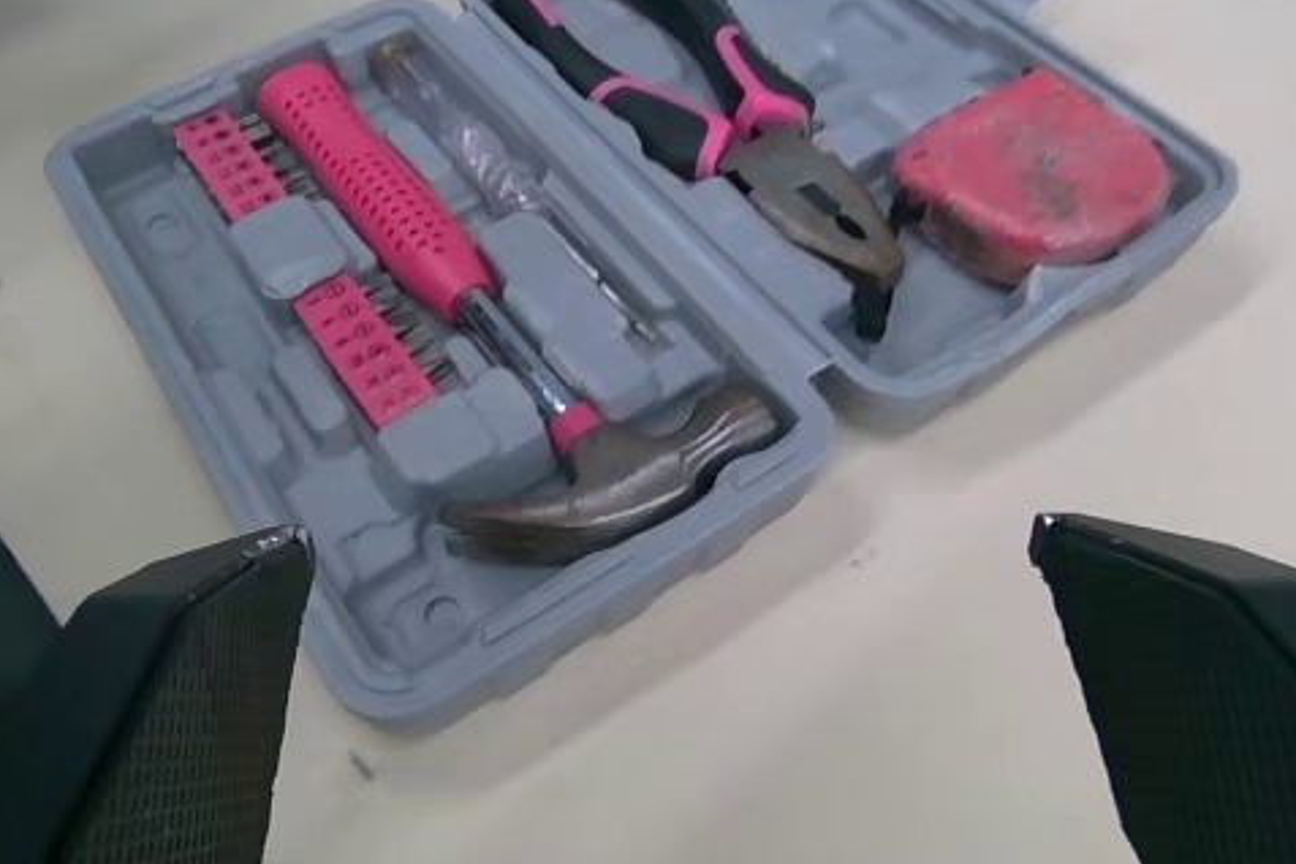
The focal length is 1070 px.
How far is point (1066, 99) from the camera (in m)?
0.280
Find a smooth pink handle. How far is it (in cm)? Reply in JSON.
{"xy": [392, 207], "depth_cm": 27.3}
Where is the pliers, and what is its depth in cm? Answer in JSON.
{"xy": [802, 191], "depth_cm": 27.7}
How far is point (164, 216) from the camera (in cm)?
29.7
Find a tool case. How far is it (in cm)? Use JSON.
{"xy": [422, 628], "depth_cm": 22.7}
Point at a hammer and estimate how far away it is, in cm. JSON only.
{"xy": [634, 479], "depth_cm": 23.2}
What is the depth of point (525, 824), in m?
0.212
